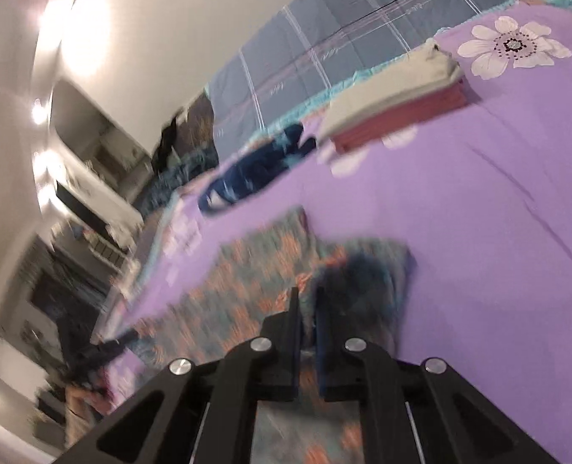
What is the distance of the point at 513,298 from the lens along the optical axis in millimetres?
95

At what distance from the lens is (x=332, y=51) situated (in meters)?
0.754

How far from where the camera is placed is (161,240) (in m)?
0.907

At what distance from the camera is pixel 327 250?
0.232 m

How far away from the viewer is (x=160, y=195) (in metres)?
1.260

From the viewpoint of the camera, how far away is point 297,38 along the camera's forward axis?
785 millimetres

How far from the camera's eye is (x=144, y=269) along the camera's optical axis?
0.900 meters

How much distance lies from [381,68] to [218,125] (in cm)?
74.5

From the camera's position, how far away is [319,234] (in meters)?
0.263

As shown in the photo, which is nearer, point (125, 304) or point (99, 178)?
point (125, 304)

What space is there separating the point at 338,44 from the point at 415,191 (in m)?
0.832

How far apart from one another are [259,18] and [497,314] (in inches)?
51.83

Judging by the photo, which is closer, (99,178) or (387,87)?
(387,87)

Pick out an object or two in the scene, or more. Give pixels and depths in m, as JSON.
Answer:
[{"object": "dark navy star-printed garment", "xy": [255, 171], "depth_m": 0.505}]

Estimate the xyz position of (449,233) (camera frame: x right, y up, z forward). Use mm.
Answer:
(111, -1, 152)

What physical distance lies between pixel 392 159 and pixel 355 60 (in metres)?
0.717

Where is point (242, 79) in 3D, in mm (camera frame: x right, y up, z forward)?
(-197, 643, 957)

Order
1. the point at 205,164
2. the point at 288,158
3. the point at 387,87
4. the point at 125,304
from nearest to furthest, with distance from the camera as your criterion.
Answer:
the point at 387,87, the point at 288,158, the point at 125,304, the point at 205,164
